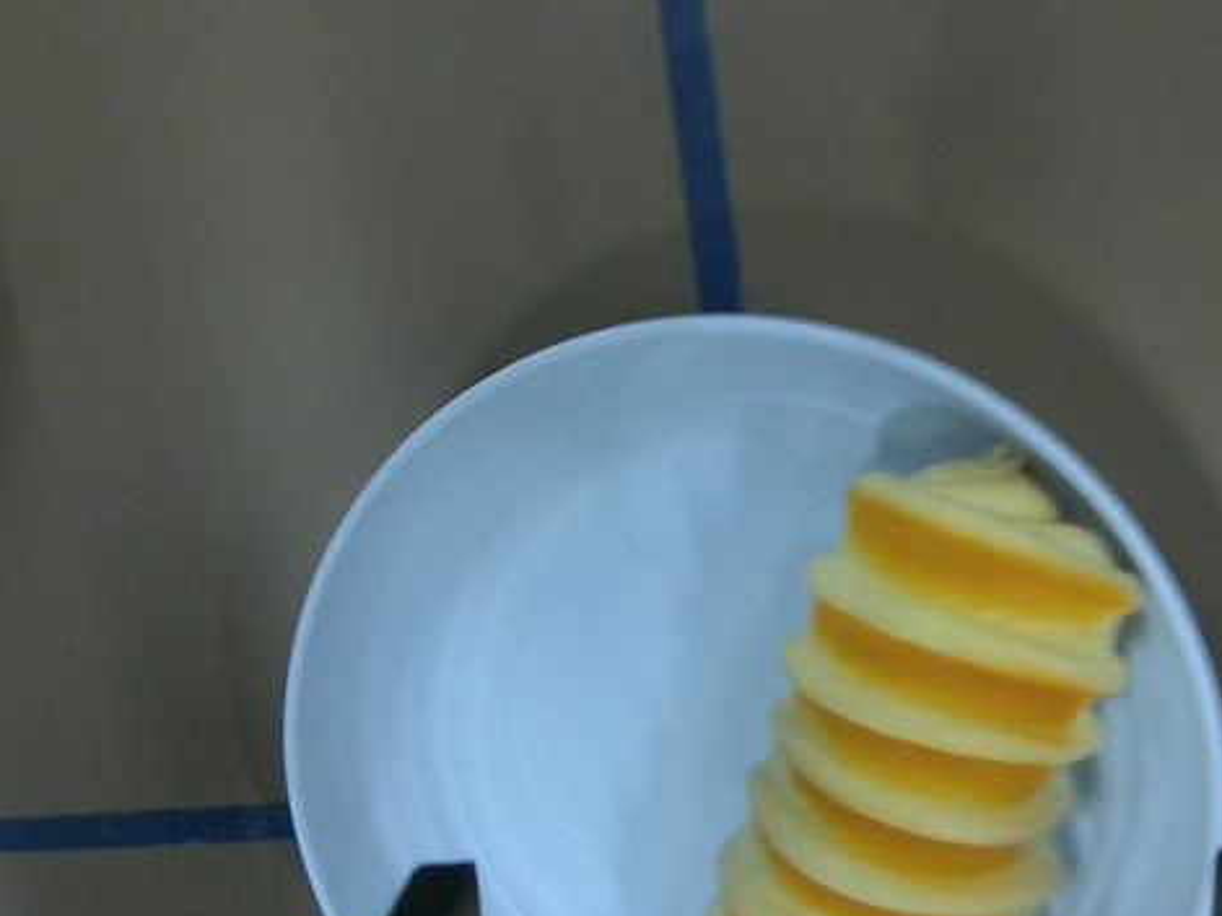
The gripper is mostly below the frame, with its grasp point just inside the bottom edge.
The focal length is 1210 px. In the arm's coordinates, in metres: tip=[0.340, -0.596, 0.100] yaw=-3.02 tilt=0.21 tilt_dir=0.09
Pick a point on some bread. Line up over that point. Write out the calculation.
Bread: pixel (924, 761)
Where the gripper would land: (887, 727)
Gap right in the image ~ 0.007 m
Gap up in the image ~ -0.007 m
Image right, in the arm's axes = (cos(yaw), sin(yaw)) = (cos(-3.02), sin(-3.02)) = (-0.993, -0.121)
Image up, in the arm's axes = (-sin(yaw), cos(yaw)) = (0.121, -0.993)
Move = gap right * image right + gap up * image up = 0.007 * (-0.993, -0.121) + (-0.007) * (0.121, -0.993) = (-0.008, 0.006) m
New position = tip + move = (0.340, -0.596) + (-0.008, 0.006) = (0.332, -0.590) m
Distance to move = sqrt((-0.008)**2 + 0.006**2) = 0.010 m
Lined up already (within 0.02 m)? 0.010 < 0.02, so yes
